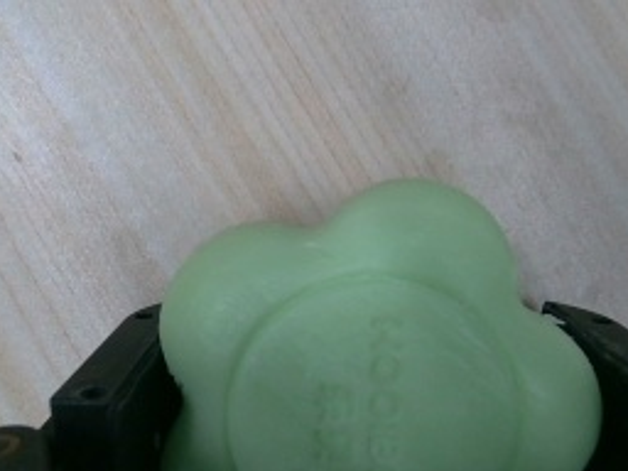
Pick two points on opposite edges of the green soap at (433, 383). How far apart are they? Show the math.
Physical size ≈ 5.4 cm
Edge pixels: (183, 388), (595, 380)
Apparent size = √((595 − 183)² + (388 − 380)²) = 412 px
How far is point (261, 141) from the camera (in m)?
0.100
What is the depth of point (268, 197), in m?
0.101
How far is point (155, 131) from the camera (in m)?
0.100
